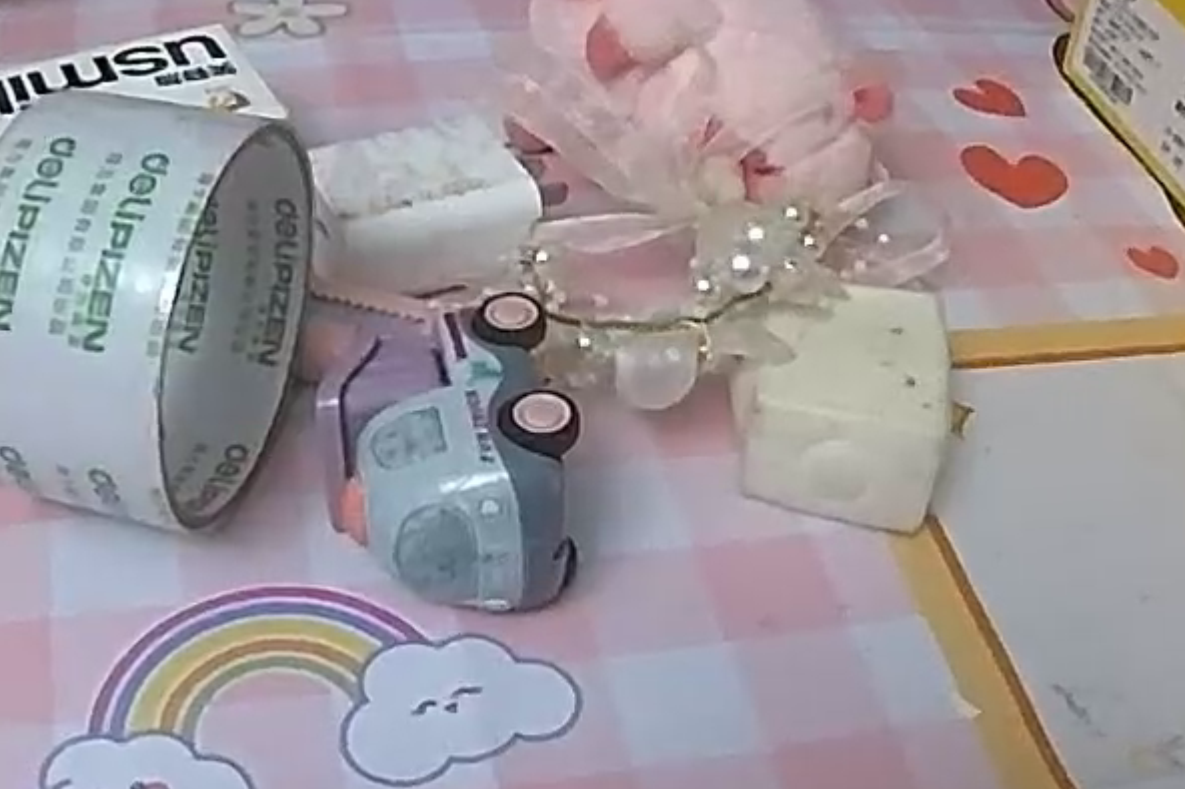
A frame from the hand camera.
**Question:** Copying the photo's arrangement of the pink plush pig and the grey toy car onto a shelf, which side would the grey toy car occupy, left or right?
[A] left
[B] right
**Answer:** A

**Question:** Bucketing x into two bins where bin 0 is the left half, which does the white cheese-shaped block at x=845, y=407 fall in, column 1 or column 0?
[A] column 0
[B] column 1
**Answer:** B

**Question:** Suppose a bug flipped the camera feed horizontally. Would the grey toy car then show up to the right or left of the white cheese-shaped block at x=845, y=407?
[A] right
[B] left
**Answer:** A

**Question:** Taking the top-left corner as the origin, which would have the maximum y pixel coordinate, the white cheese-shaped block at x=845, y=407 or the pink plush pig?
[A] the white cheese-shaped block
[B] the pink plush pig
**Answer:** A

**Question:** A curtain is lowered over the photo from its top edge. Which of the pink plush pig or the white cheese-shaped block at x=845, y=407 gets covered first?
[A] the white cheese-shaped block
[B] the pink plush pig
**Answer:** B

